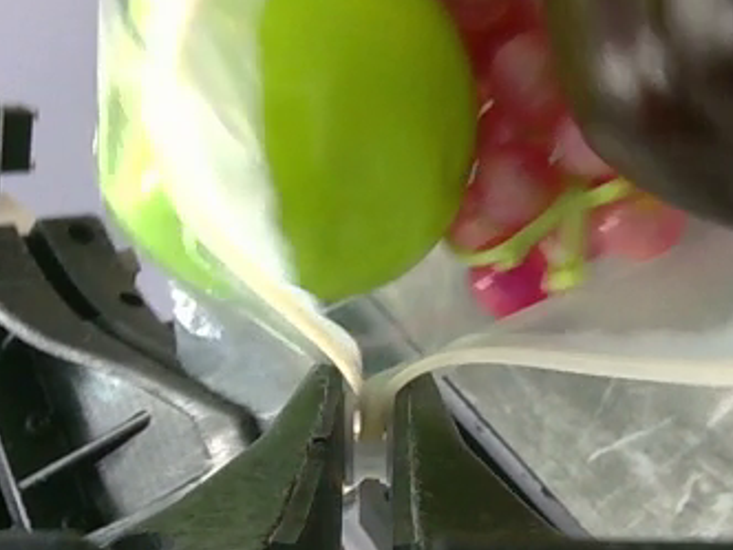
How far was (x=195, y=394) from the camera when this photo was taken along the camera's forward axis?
0.208m

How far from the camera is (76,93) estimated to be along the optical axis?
0.653 metres

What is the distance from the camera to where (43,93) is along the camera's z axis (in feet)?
2.104

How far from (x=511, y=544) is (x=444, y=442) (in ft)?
0.233

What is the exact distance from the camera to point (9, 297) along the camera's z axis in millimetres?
245

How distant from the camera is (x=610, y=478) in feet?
1.002

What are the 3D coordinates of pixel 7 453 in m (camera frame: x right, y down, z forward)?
(-0.098, 0.049, 0.240)

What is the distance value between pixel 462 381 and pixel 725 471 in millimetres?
145

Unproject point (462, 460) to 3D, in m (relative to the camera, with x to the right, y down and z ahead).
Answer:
(0.011, 0.021, 0.098)

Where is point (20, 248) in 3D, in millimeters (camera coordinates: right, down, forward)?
(-103, -8, 263)

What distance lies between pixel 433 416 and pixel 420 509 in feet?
0.103

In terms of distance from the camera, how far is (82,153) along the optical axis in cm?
67.9

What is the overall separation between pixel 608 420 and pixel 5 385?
0.637 feet

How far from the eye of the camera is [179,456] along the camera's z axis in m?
0.210

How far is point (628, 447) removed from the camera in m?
0.293

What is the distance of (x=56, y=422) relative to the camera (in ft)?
0.817
